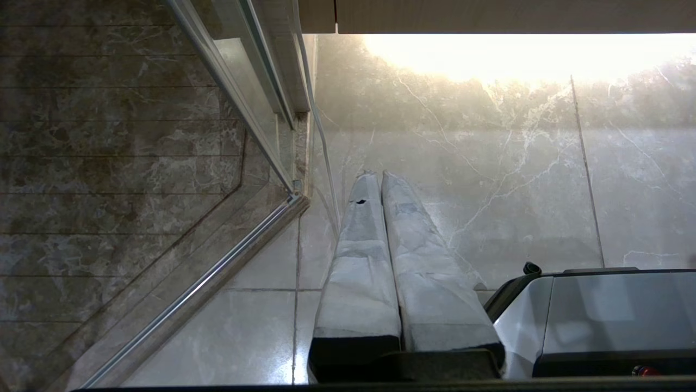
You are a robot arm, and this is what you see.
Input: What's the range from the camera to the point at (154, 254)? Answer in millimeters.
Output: ~617 millimeters
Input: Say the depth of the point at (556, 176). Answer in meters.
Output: ~0.674 meters
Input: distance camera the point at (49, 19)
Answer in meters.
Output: ~0.738 meters
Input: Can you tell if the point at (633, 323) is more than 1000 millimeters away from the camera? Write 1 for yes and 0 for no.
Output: 0
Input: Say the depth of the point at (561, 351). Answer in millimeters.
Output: ~391 millimeters
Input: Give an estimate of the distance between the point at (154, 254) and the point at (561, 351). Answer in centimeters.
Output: ~61.9 centimeters
